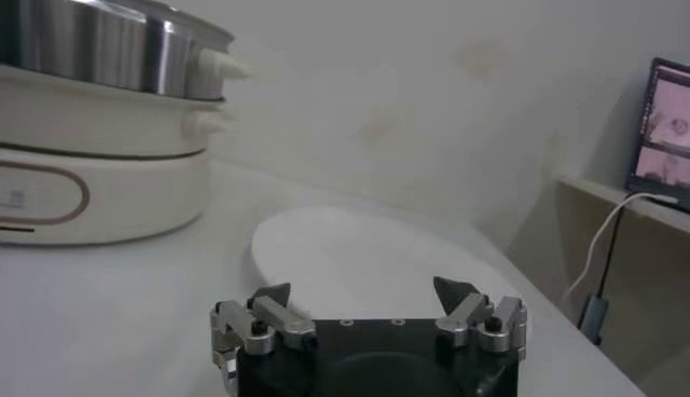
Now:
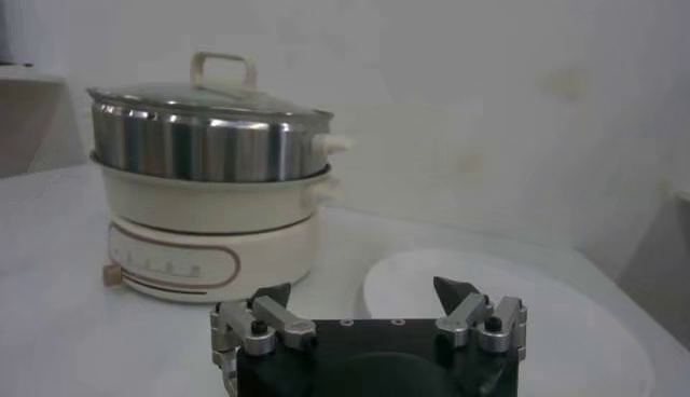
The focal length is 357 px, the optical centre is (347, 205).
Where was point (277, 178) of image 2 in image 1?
[154, 90]
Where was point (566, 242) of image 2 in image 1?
[464, 216]
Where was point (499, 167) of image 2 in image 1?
[410, 137]
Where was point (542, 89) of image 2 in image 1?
[456, 62]
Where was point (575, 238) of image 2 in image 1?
[471, 214]
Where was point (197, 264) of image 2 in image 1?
[21, 190]
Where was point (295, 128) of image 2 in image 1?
[182, 33]
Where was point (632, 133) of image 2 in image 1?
[527, 117]
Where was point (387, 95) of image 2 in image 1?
[302, 46]
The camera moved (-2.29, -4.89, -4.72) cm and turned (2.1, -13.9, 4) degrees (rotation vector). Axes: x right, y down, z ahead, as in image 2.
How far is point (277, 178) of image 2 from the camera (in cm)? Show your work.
In image 1: (154, 90)
Lens distortion: small
Without the rotation = (154, 90) rotated by (-2.1, 13.9, -4) degrees = (250, 124)
Parallax in y = 124 - 178 = -54 px
Pixels from centre = 124 - 205 = -81 px
Depth = (focal length · move down - pixels from centre · move ahead) / parallax = (357 · (-4.89) - (-81) · (-4.72)) / (-54) = (-1745.73 - 382.32) / (-54) = -2128.05 / (-54) = 39.4 cm
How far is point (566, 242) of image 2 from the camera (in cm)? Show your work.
In image 1: (464, 216)
Lens distortion: small
Without the rotation = (464, 216) rotated by (-2.1, 13.9, -4) degrees = (572, 219)
Parallax in y = 219 - 242 = -23 px
Pixels from centre = 219 - 205 = 14 px
Depth = (focal length · move down - pixels from centre · move ahead) / parallax = (357 · (-4.89) - 14 · (-4.72)) / (-23) = (-1745.73 - (-66.08)) / (-23) = -1679.65 / (-23) = 73.0 cm
